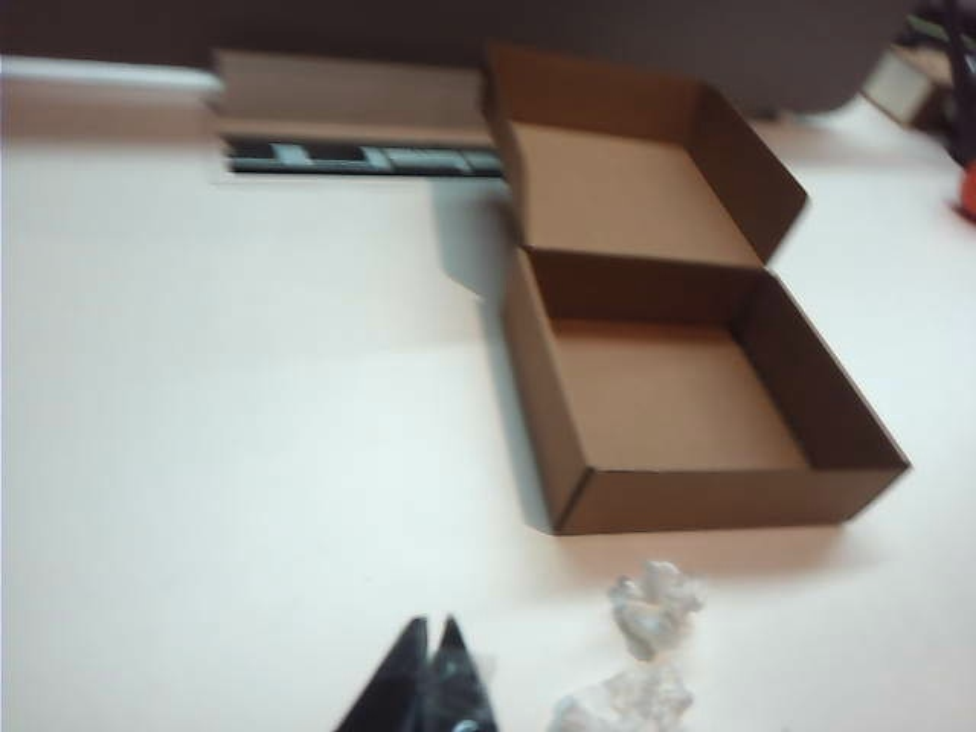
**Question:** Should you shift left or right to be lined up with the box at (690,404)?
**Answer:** right

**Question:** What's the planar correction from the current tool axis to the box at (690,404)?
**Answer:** right by 13.8 cm, down by 17.7 cm

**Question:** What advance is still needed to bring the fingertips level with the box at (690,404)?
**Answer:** 34.7 cm

